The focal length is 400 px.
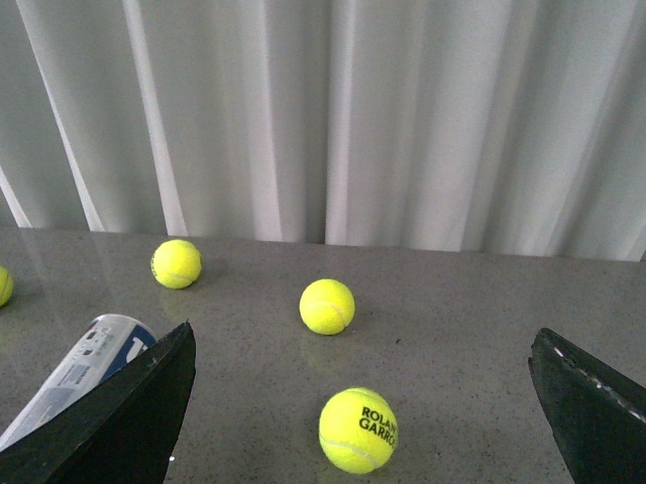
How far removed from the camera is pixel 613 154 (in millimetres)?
611

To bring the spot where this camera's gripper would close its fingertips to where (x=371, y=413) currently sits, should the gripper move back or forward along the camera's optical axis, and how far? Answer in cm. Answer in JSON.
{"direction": "forward", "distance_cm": 23.2}

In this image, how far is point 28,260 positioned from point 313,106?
1.683 feet

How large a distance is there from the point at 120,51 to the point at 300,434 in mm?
562

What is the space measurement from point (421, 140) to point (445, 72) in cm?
10.2

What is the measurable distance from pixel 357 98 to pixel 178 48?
10.13 inches

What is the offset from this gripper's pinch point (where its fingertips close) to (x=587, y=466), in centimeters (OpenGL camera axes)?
(4.6, -2.2, 2.0)

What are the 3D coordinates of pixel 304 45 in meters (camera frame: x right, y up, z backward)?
(-0.026, 0.278, -0.552)

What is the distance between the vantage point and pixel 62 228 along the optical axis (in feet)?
2.444

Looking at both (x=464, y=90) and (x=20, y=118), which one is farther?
(x=20, y=118)

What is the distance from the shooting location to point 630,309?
0.560 m

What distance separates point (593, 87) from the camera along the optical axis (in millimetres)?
532

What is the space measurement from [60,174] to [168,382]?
74.8cm

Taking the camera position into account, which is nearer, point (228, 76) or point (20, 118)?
point (228, 76)

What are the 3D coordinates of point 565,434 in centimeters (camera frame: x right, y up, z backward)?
(5.3, -4.1, -8.6)

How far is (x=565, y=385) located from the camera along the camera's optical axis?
0.086m

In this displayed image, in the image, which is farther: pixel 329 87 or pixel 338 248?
pixel 338 248

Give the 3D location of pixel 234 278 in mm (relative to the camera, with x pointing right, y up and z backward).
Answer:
(-133, -48, -603)

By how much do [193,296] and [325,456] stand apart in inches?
11.70

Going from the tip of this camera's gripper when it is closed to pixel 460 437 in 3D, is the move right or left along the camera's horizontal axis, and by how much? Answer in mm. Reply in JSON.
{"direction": "right", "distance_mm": 124}

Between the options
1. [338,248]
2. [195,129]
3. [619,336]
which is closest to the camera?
[619,336]

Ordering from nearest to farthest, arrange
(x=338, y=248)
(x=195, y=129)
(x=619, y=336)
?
(x=619, y=336) < (x=195, y=129) < (x=338, y=248)

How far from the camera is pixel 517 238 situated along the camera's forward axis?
692 mm

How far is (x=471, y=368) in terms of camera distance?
1.502 feet

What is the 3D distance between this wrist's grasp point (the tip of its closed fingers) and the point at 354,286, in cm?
49.4

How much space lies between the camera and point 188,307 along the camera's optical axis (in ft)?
1.786

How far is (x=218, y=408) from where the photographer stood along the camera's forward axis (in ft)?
1.331
